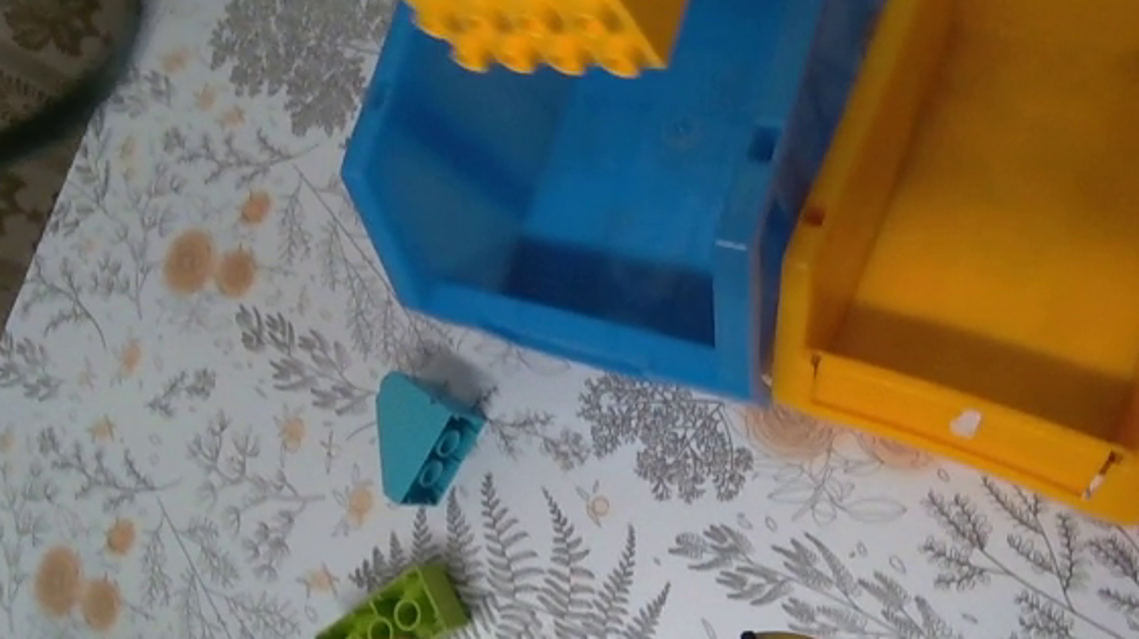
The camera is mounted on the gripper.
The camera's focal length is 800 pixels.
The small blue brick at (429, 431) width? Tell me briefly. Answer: Probably around 41 millimetres.
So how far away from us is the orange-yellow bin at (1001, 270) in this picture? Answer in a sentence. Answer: The orange-yellow bin at (1001, 270) sits about 292 millimetres away.
